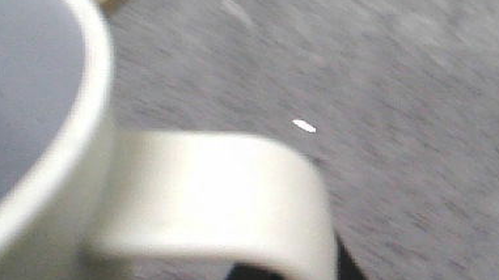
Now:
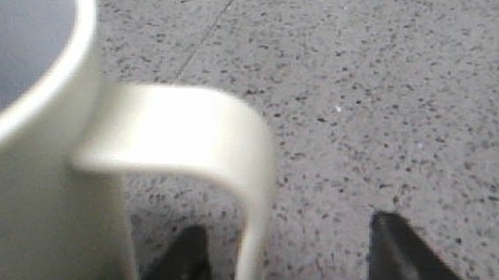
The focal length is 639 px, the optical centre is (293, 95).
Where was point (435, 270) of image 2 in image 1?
on the gripper
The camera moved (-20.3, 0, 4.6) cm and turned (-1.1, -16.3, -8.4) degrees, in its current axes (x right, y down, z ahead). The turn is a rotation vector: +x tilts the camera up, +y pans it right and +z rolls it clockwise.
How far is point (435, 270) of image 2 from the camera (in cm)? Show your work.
Match in image 1: it moves with the camera, so can't triangulate
Estimated depth ≈ 9.2 cm
